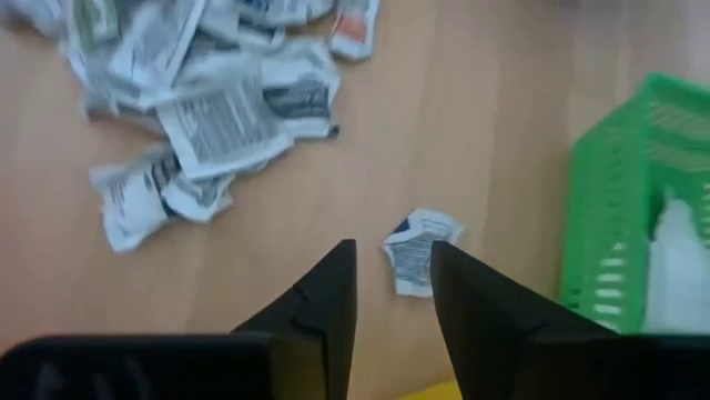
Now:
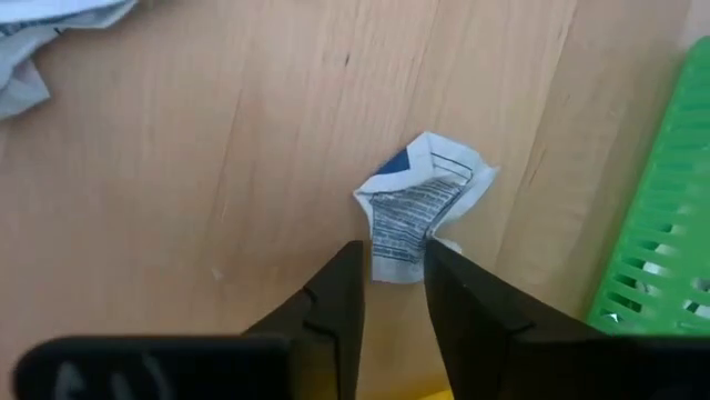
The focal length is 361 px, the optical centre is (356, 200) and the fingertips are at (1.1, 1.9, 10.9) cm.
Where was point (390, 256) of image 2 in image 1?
[407, 280]
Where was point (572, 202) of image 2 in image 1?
[523, 246]
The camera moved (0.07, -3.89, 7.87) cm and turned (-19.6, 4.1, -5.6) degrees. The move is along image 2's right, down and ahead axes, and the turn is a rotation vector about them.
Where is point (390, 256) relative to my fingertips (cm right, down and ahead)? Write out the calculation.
Same point in image 1: (407, 280)
Lens distortion: small
Corrected for the turn = (407, 280) rotated by (19.6, -4.1, 5.6) degrees = (378, 158)
Shift in y = 158 - 256 = -98 px
Pixels from centre = 158 - 200 = -42 px
Depth = (focal length * move down - pixels from centre * move ahead) / shift = (361 * (-3.89) - (-42) * 7.87) / (-98) = (-1404.29 - (-330.54)) / (-98) = -1073.75 / (-98) = 11.0 cm
Right of the camera = (x - centre x) * depth / focal length = (390 - 356) * 11.0 / 361 = 1.0 cm
Down from the camera = (y - centre y) * depth / focal length = (256 - 200) * 11.0 / 361 = 1.7 cm
From the fingertips = (right, down, depth) - fingertips = (1.0, 1.7, 11.0) - (1.1, 1.9, 10.9) = (-0.1, -0.2, 0.1) cm
Between the fingers? yes
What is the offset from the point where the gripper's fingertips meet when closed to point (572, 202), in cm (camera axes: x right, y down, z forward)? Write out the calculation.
Same point in image 1: (523, 246)
Lens distortion: small
Corrected for the turn = (523, 246) rotated by (19.6, -4.1, 5.6) degrees = (495, 136)
Shift in x = 495 - 572 = -77 px
Pixels from centre = 495 - 356 = 139 px
Depth = (focal length * move right - pixels from centre * move ahead) / shift = (361 * 0.07 - 139 * 7.87) / (-77) = (25.27 - 1093.93) / (-77) = -1068.66 / (-77) = 13.9 cm
Right of the camera = (x - centre x) * depth / focal length = (572 - 356) * 13.9 / 361 = 8.3 cm
Down from the camera = (y - centre y) * depth / focal length = (202 - 200) * 13.9 / 361 = 0.1 cm
From the fingertips = (right, down, depth) - fingertips = (8.3, 0.1, 13.9) - (1.1, 1.9, 10.9) = (7.2, -1.8, 3.0) cm
Between the fingers? no
